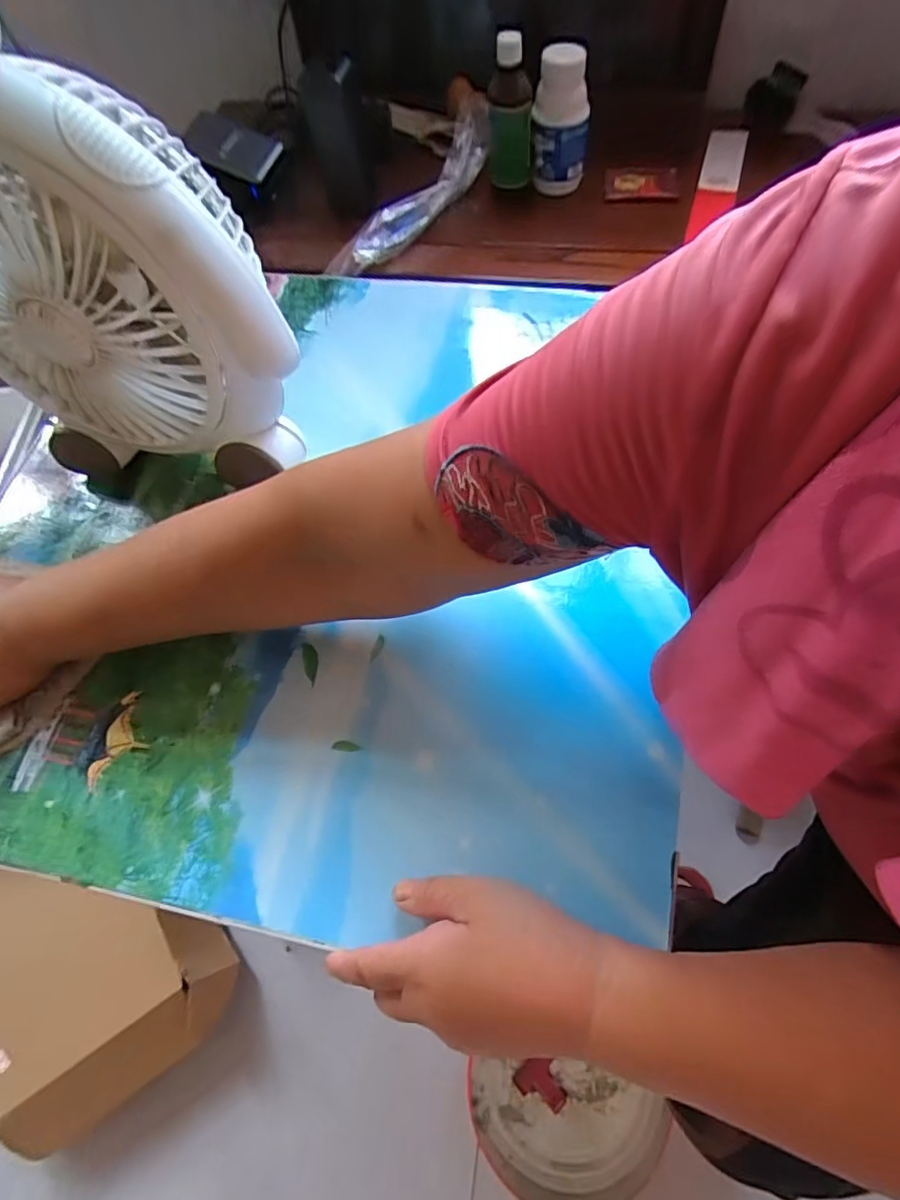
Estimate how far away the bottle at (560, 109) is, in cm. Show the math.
Opposite edges: (566, 41), (552, 196)
Physical span ≈ 19.4 cm
Span in the image = √((566 − 552)² + (196 − 41)²) = 156 px
Focal length ≈ 530 px
Distance from the camera = focal length × physical span ÷ span in the image = 530 × 19.4 ÷ 156 = 65.9 cm
